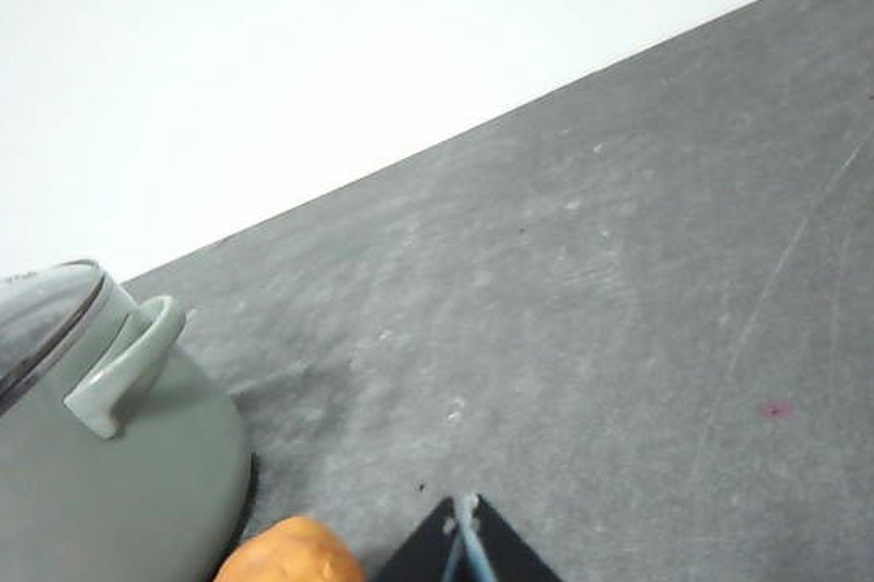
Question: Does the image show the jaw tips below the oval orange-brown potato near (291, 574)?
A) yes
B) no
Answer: B)

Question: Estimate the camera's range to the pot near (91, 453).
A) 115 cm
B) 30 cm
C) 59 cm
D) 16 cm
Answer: B)

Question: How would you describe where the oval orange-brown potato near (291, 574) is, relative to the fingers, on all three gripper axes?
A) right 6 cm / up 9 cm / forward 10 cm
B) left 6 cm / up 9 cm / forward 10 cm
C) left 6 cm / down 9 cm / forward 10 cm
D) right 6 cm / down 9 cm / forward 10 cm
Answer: C)

